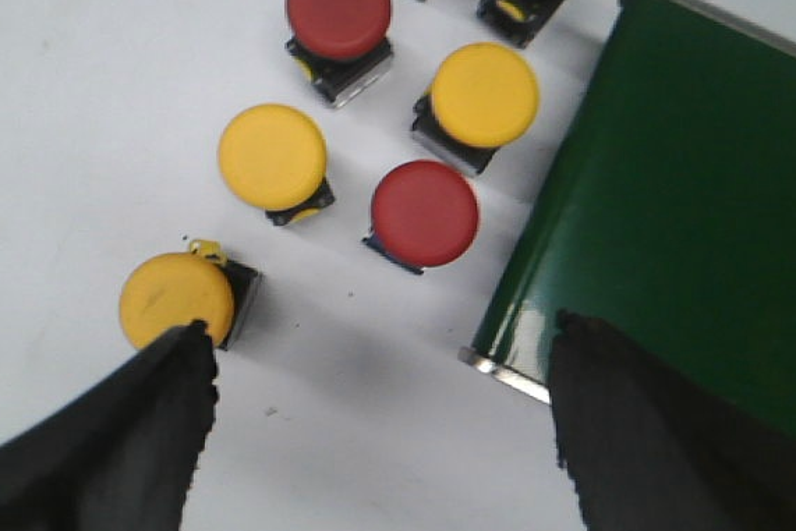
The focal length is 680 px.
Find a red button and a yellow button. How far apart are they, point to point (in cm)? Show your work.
Red button: pixel (424, 211), depth ≈ 23.8 cm
Yellow button: pixel (177, 301), depth ≈ 23.3 cm
Difference in the image plane ≈ 9.0 cm
Depth difference = 23.8 − 23.3 = 0.5 cm
Distance = √(difference in the image plane² + depth difference²) = √(9.0² + 0.5²) = 9.0 cm
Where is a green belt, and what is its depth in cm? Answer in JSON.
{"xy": [686, 183], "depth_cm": 24.9}
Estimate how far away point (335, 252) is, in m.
0.312
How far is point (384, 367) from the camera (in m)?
0.307
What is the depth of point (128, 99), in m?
0.315
